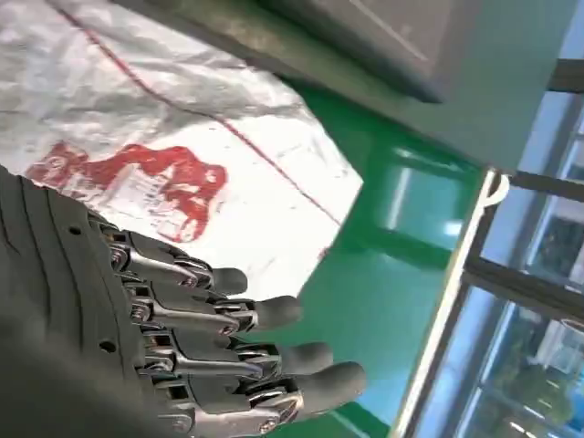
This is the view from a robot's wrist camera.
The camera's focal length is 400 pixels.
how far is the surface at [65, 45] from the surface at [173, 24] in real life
0.060 metres
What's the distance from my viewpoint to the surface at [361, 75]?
0.324 metres
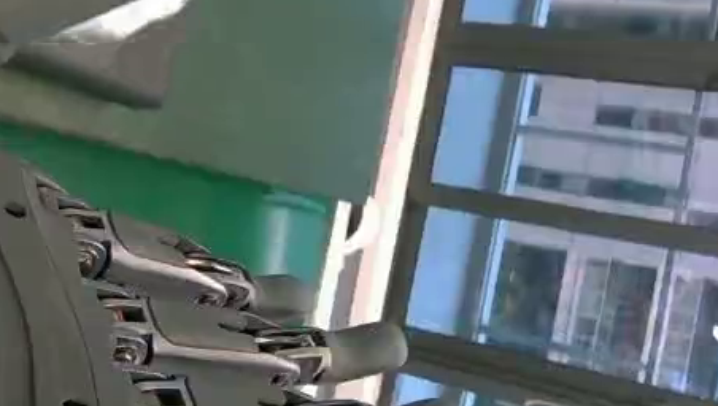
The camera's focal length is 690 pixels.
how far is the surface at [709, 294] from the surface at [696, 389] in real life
0.325 metres
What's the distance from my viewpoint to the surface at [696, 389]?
2.283 metres
